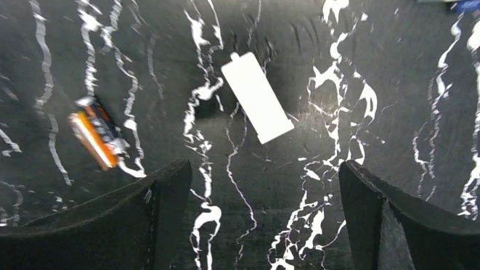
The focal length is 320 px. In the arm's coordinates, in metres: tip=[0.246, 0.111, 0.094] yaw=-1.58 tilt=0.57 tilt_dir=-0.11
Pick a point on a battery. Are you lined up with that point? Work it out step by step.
Battery: at (96, 132)
Where the gripper would land: (260, 120)
Gap right in the picture ≈ -0.110 m
Gap up in the picture ≈ -0.004 m
Picture right, in the arm's axes = (cos(yaw), sin(yaw)) = (cos(-1.58), sin(-1.58)) = (-0.009, -1.000)
Picture up, in the arm's axes = (-sin(yaw), cos(yaw)) = (1.000, -0.009)
Move = gap right × picture right + gap up × picture up = -0.110 × (-0.009, -1.000) + (-0.004) × (1.000, -0.009) = (-0.003, 0.110) m
New position = tip + move = (0.246, 0.111) + (-0.003, 0.110) = (0.243, 0.221) m
Length of the move = √((-0.003)² + 0.110²) = 0.110 m
Lined up (within 0.02 m)? 0.110 ≥ 0.02, so no
